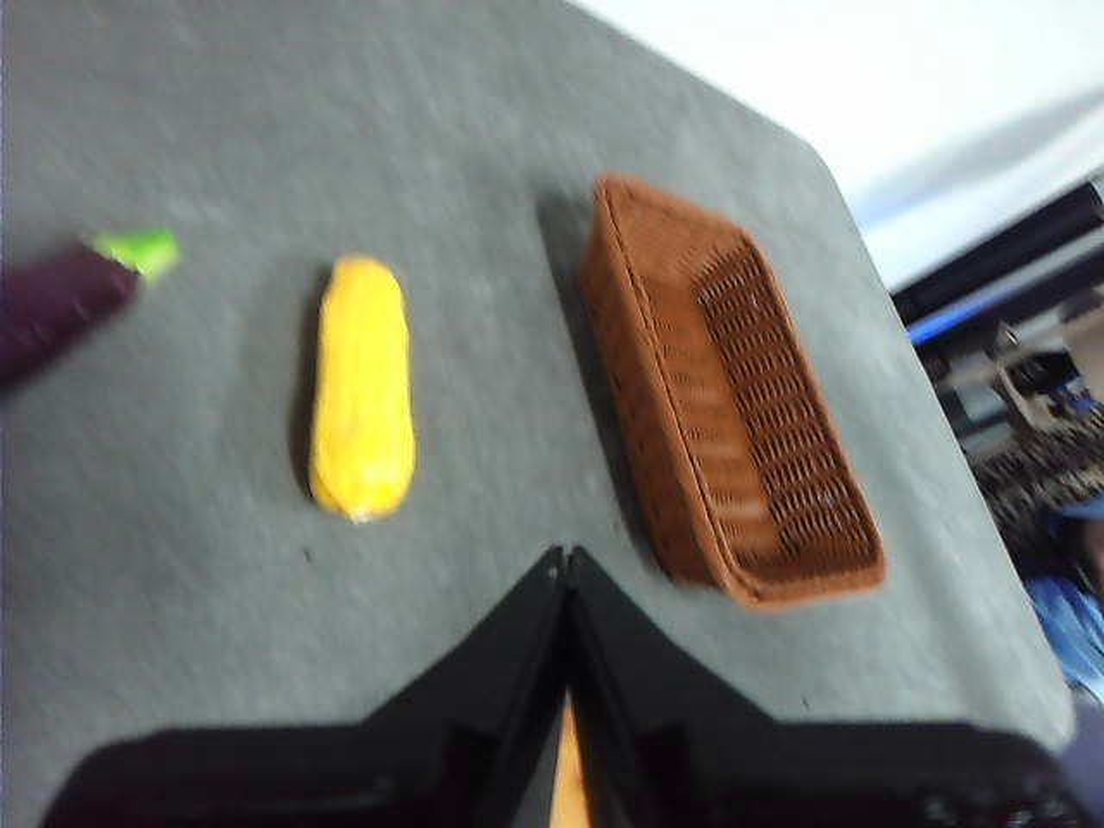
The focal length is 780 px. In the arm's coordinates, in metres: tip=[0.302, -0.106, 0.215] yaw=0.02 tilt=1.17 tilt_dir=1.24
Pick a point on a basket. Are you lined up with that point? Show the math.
Basket: pixel (752, 508)
Where the gripper would land if lowered straight down: (172, 802)
Gap right in the image ≈ 0.323 m
Gap up in the image ≈ 0.234 m
Image right, in the arm's axes = (cos(yaw), sin(yaw)) = (cos(0.02), sin(0.02)) = (1.000, 0.020)
Image up, in the arm's axes = (-sin(yaw), cos(yaw)) = (-0.020, 1.000)
Move = gap right × image right + gap up × image up = 0.323 × (1.000, 0.020) + 0.234 × (-0.020, 1.000) = (0.318, 0.240) m
Target = tip + move = (0.302, -0.106) + (0.318, 0.240) = (0.620, 0.134) m
Distance to move = √(0.318² + 0.240²) = 0.398 m
Lined up (within 0.02 m)? 0.398 ≥ 0.02, so no
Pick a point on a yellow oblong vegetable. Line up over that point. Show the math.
Yellow oblong vegetable: pixel (363, 440)
Where the gripper would land if lowered straight down: (172, 802)
Gap right in the image ≈ 0.020 m
Gap up in the image ≈ 0.129 m
Image right, in the arm's axes = (cos(yaw), sin(yaw)) = (cos(0.02), sin(0.02)) = (1.000, 0.020)
Image up, in the arm's axes = (-sin(yaw), cos(yaw)) = (-0.020, 1.000)
Move = gap right × image right + gap up × image up = 0.020 × (1.000, 0.020) + 0.129 × (-0.020, 1.000) = (0.017, 0.129) m
Target = tip + move = (0.302, -0.106) + (0.017, 0.129) = (0.319, 0.023) m
Distance to move = √(0.017² + 0.129²) = 0.130 m
Lined up to begin with (within 0.02 m)? 0.130 ≥ 0.02, so no
